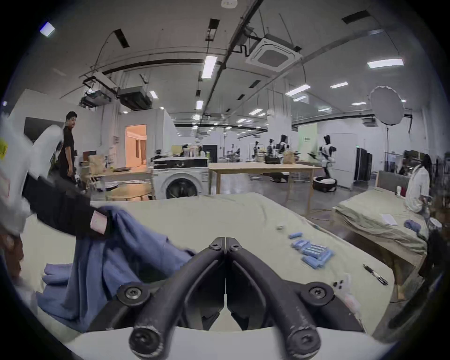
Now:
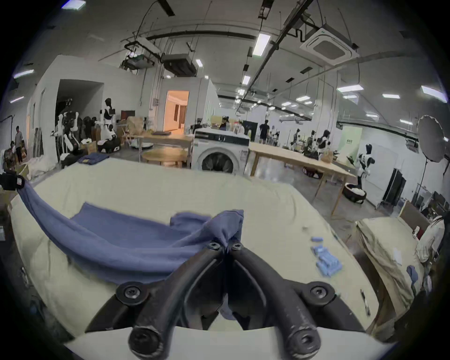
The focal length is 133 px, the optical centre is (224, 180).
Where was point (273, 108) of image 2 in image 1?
[230, 128]
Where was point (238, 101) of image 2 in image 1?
[195, 127]
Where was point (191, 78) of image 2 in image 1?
[147, 111]
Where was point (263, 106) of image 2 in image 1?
[219, 128]
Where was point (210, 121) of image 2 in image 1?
[171, 152]
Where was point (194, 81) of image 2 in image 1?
[151, 114]
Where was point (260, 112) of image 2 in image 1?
[217, 134]
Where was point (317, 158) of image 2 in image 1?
[279, 163]
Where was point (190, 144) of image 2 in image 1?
[150, 175]
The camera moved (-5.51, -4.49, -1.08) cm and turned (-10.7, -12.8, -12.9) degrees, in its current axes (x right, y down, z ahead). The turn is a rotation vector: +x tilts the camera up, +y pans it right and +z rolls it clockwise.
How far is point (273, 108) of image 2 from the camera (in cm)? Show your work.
In image 1: (230, 128)
Lens distortion: too large to triangulate
Depth by eye ≈ 690.4 cm
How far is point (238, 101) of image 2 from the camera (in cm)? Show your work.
In image 1: (195, 127)
Lens distortion: too large to triangulate
Depth by eye ≈ 724.7 cm
